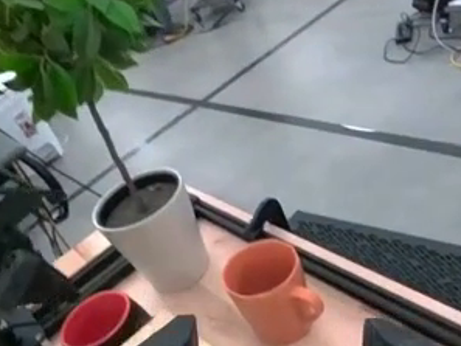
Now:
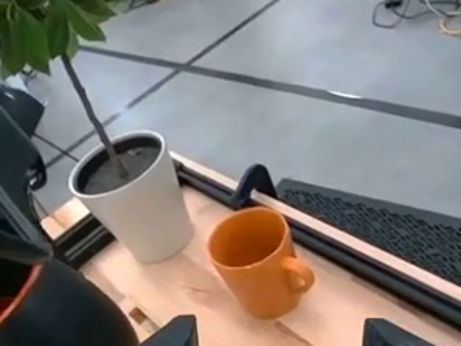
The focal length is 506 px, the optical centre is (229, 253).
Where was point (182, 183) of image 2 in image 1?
[198, 217]
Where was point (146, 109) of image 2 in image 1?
[164, 144]
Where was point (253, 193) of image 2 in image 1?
[266, 225]
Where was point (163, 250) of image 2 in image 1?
[181, 281]
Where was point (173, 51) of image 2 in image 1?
[190, 89]
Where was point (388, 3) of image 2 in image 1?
[399, 40]
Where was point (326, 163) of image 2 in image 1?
[340, 195]
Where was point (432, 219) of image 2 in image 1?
[442, 249]
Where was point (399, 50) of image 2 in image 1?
[411, 84]
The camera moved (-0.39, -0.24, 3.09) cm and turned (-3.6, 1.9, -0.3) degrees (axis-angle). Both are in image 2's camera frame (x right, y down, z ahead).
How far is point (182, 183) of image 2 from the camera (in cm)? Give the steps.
Match in image 1: (198, 217)
Lens distortion: small
Corrected for the turn = (198, 217) rotated by (3.6, -1.9, 0.3) degrees = (181, 185)
Shift in y = 185 - 183 = 2 px, too small to triangulate
Depth ≈ 80.6 cm
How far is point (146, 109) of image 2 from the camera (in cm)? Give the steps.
Match in image 1: (164, 144)
Lens distortion: small
Corrected for the turn = (164, 144) rotated by (3.6, -1.9, 0.3) degrees = (146, 109)
Shift in x = 146 - 146 = 0 px, too small to triangulate
Depth ≈ 309.4 cm
